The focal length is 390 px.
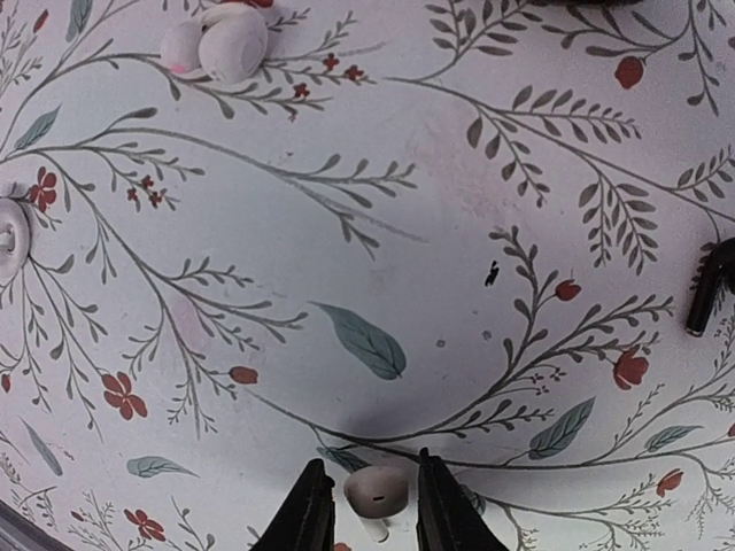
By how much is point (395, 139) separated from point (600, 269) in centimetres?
5.9

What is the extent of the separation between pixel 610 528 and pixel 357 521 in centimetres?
8.9

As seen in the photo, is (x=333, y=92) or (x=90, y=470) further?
(x=90, y=470)

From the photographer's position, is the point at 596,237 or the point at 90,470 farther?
the point at 90,470

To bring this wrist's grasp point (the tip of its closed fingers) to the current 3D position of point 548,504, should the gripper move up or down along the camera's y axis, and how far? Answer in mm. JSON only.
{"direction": "down", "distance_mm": 20}

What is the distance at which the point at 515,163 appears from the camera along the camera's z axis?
0.084 metres

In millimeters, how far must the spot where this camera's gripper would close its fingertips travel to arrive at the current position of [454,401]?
28

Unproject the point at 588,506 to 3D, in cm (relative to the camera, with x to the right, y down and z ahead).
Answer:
(7.1, 7.6, 9.8)

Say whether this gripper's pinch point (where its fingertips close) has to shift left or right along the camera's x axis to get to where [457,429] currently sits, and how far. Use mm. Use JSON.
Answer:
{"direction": "right", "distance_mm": 22}

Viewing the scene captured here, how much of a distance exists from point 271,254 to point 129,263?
0.147 feet

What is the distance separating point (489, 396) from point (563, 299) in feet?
0.101

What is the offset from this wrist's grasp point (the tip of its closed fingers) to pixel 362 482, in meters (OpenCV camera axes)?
(-0.003, 0.003, 0.000)

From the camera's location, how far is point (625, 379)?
0.295 ft

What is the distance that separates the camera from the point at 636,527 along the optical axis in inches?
3.87

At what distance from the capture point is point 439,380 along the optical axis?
3.72 inches

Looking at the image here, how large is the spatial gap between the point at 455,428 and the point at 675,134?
10.0 centimetres

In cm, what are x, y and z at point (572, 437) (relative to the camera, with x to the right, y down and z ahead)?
(5.8, 4.7, 9.4)

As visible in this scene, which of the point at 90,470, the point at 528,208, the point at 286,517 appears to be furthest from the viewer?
the point at 90,470

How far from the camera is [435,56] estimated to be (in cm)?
8.1

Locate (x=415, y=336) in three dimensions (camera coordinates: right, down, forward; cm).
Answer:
(1.1, 1.5, 9.3)

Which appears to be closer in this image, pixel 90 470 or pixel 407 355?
pixel 407 355

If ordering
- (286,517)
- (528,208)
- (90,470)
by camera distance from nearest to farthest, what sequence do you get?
1. (286,517)
2. (528,208)
3. (90,470)

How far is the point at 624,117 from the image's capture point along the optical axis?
79mm

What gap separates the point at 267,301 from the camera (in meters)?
0.095

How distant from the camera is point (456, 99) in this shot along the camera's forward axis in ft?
0.272

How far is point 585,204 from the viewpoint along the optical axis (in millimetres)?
84

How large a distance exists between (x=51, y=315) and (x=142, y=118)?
2.97 inches
